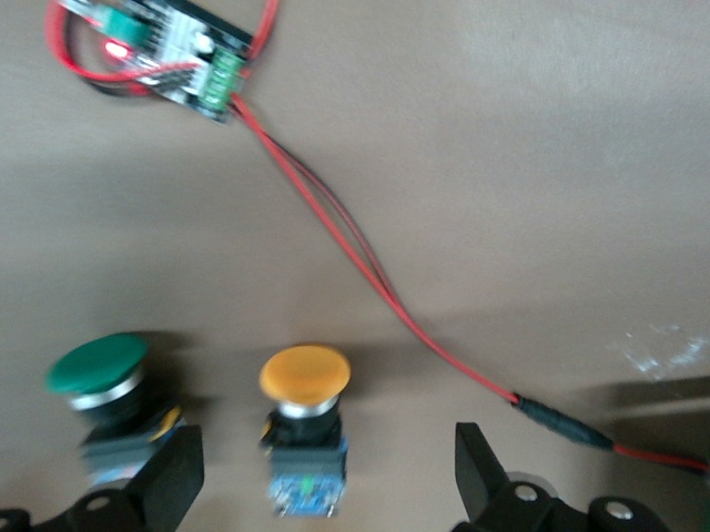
The small circuit board at (166,50) is positioned to the gripper's left.
